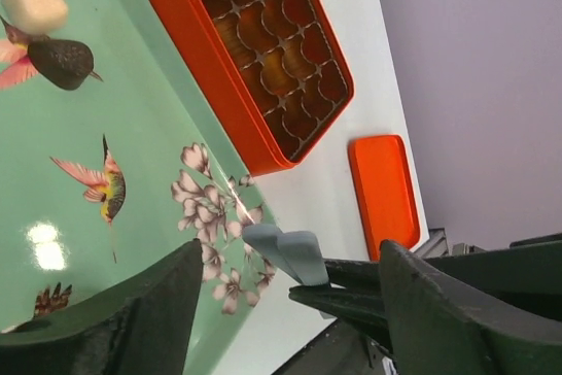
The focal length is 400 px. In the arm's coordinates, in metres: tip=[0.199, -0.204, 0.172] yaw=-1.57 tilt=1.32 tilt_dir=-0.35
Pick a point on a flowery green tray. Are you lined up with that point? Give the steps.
Flowery green tray: pixel (92, 179)
Going straight down, the gripper lands at: (288, 248)
Error right in the picture: about -0.002 m
Error up in the picture: about 0.059 m
Picture right, in the arm's axes = (cos(yaw), sin(yaw)) = (cos(-1.57), sin(-1.57)) = (0.001, -1.000)
Picture up, in the arm's axes = (-sin(yaw), cos(yaw)) = (1.000, 0.001)
Move = error right * picture right + error up * picture up = -0.002 * (0.001, -1.000) + 0.059 * (1.000, 0.001) = (0.059, 0.002) m
New position = tip + move = (0.199, -0.204) + (0.059, 0.002) = (0.258, -0.202) m
Distance to move = sqrt(0.059^2 + 0.002^2) = 0.059 m
Lined up (within 0.02 m)? 0.059 >= 0.02, so no
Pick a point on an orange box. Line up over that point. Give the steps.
Orange box: pixel (241, 12)
Going straight down, the gripper lands at: (288, 248)
Error right in the picture: about 0.086 m, ignoring height (the point only appears left of the landing spot because of the viewpoint)
Error up in the picture: about 0.222 m
Picture right, in the arm's axes = (cos(yaw), sin(yaw)) = (cos(-1.57), sin(-1.57)) = (0.001, -1.000)
Picture up, in the arm's axes = (-sin(yaw), cos(yaw)) = (1.000, 0.001)
Move = error right * picture right + error up * picture up = 0.086 * (0.001, -1.000) + 0.222 * (1.000, 0.001) = (0.222, -0.086) m
New position = tip + move = (0.199, -0.204) + (0.222, -0.086) = (0.421, -0.290) m
Distance to move = sqrt(0.222^2 + (-0.086)^2) = 0.238 m
Lined up to begin with (within 0.02 m)? 0.238 >= 0.02, so no
